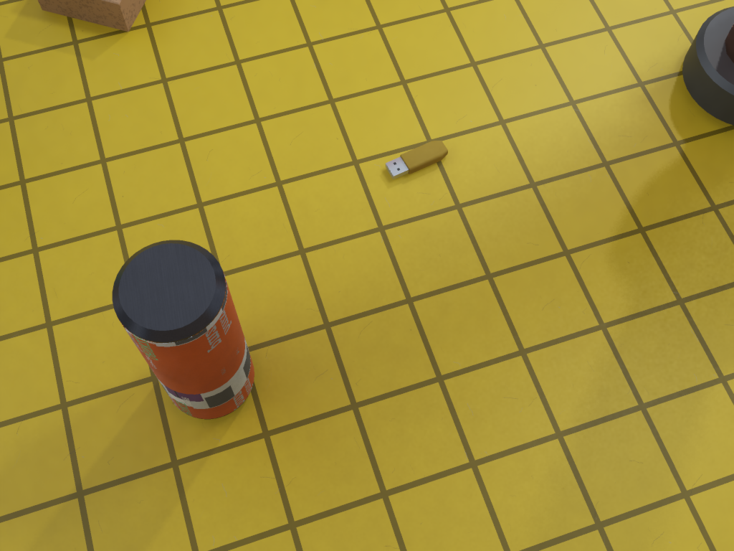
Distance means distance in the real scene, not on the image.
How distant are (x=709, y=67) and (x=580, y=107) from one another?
9.0 cm

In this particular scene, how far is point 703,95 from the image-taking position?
0.590 m

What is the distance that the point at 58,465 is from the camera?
0.484m

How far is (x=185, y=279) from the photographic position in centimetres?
39.0

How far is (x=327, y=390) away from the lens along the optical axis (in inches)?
19.94

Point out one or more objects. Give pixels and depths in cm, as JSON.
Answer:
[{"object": "plug", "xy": [417, 158], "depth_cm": 57.1}]

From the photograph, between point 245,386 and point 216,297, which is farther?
point 245,386

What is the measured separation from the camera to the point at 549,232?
1.826ft

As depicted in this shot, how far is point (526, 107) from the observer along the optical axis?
60.1 cm

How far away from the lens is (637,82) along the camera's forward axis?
612 millimetres

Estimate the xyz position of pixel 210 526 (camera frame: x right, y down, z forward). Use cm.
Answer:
(-8.9, 14.2, 47.1)

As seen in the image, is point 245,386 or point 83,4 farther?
point 83,4

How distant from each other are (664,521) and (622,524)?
2.4 cm

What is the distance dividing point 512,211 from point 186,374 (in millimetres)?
255

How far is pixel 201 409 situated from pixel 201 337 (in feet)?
0.326

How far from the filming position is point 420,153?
1.878 ft

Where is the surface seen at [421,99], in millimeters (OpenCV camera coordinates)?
(39, -127, 603)

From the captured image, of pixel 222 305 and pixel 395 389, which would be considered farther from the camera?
pixel 395 389
